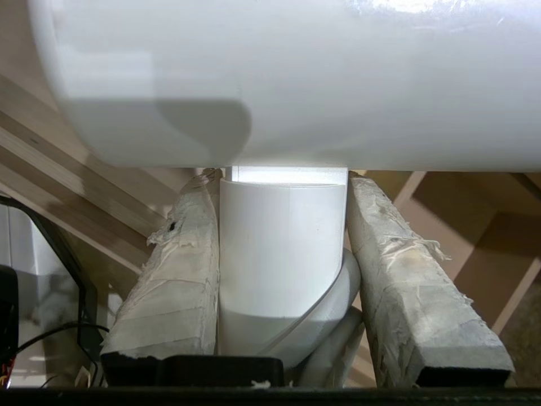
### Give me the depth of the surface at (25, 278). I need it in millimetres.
Approximately 530 millimetres

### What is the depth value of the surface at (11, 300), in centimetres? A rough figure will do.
Approximately 53 centimetres

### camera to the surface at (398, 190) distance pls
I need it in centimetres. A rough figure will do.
Approximately 51 centimetres

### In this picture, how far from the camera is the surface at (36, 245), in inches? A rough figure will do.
Approximately 21 inches

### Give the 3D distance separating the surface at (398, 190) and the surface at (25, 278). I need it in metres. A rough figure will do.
Approximately 0.56 metres

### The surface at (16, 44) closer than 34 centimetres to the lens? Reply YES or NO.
NO

